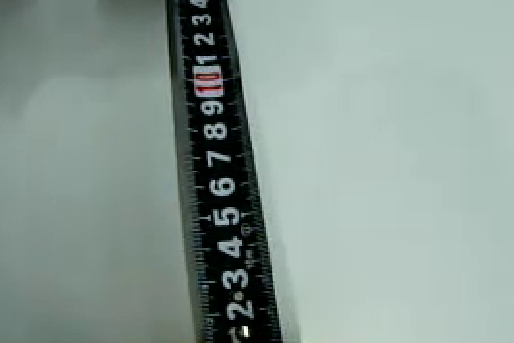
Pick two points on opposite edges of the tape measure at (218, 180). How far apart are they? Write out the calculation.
Physical size ≈ 2.3 cm
Endpoints: (181, 187), (254, 175)
Size in pixels = √((254 - 181)² + (187 - 175)²) = 74 px
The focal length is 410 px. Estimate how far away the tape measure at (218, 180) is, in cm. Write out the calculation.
Depth = focal length · physical size / size in pixels = 410 · 2.3 / 74 = 12.7 cm
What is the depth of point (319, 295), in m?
0.132
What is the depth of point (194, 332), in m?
0.128
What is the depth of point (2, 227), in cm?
14.0
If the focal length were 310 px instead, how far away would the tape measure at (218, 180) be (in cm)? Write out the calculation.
Depth = focal length · physical size / size in pixels = 310 · 2.3 / 74 = 9.6 cm
